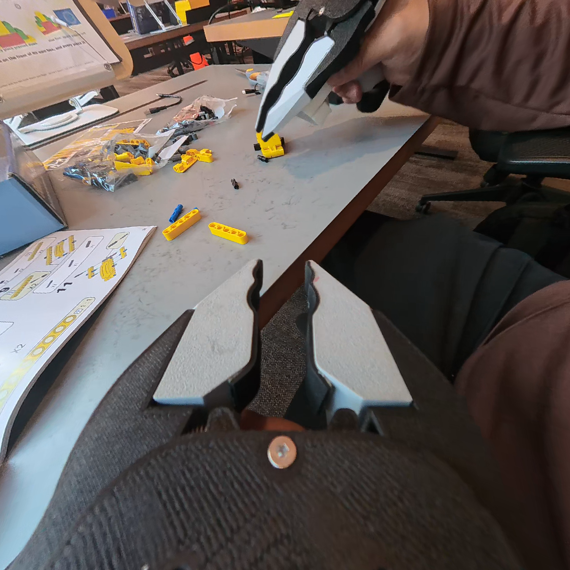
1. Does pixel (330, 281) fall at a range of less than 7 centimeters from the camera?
no
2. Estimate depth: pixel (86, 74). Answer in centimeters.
around 43.4 centimeters
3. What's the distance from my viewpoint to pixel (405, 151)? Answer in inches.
around 11.1 inches
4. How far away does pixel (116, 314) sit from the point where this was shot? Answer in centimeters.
around 16.8 centimeters
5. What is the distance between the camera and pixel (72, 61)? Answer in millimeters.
around 431 millimeters
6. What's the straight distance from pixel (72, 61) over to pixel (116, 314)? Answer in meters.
around 0.564 meters
